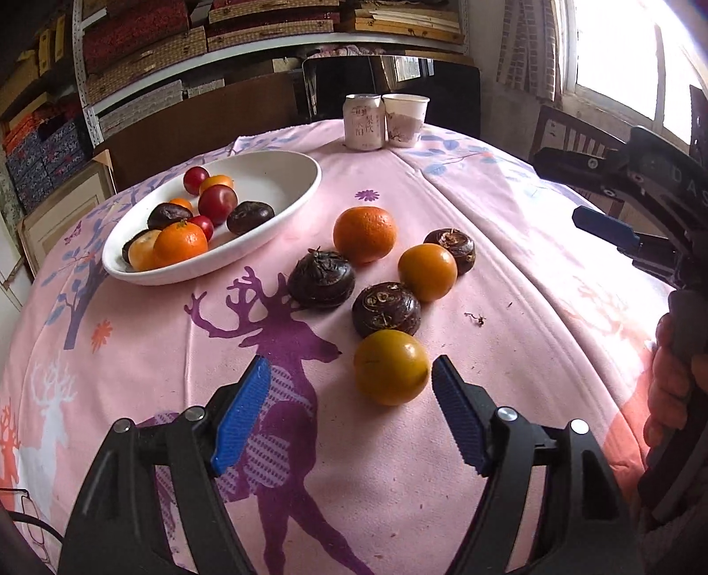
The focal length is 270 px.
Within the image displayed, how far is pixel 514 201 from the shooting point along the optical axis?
25.7 cm

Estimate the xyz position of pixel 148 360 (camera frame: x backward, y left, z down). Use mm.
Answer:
(-149, 144, 50)

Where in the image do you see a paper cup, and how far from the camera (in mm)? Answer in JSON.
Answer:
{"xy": [405, 120], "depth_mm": 350}

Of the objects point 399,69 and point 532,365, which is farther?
point 399,69

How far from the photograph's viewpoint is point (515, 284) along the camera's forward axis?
18.0 cm

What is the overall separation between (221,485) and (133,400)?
0.290 feet

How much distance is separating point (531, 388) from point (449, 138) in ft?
1.41

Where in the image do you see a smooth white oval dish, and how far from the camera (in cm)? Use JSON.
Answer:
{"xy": [283, 177], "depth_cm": 30.3}

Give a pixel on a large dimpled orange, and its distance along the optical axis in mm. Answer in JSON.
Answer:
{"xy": [363, 235], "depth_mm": 179}

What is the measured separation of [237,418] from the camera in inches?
2.99

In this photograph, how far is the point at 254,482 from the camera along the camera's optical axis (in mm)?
103

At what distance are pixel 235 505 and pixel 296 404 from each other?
6.6cm

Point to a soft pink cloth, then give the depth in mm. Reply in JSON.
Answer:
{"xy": [398, 442], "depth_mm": 116}

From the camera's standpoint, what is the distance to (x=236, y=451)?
6.8 centimetres

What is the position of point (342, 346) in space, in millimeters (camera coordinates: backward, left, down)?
(-157, 5, 32)

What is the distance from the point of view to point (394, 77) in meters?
2.03

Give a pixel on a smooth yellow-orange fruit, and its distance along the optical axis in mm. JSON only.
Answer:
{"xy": [428, 272], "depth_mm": 159}

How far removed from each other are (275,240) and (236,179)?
0.17 m

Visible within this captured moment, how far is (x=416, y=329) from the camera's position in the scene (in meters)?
0.15

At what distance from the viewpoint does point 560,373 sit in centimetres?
12.6

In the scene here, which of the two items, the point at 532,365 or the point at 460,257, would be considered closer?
the point at 532,365

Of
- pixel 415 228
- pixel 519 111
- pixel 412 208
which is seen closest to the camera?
pixel 415 228
